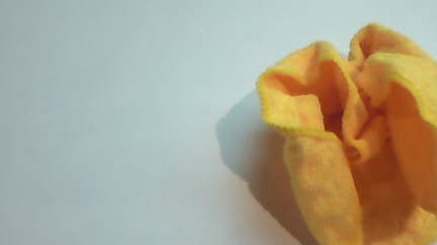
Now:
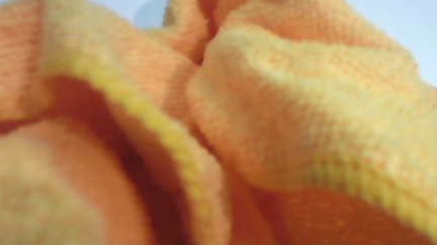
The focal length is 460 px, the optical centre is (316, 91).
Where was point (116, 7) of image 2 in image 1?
hidden
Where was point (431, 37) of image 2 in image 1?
out of view
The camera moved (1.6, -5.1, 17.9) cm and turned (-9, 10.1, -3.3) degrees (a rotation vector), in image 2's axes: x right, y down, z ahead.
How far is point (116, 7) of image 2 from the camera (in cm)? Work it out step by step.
Same point in image 1: hidden, so can't triangulate
Depth by eye ≈ 17.1 cm
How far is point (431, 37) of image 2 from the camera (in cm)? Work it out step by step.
Same point in image 1: out of view, so can't triangulate
Depth by eye ≈ 23.4 cm
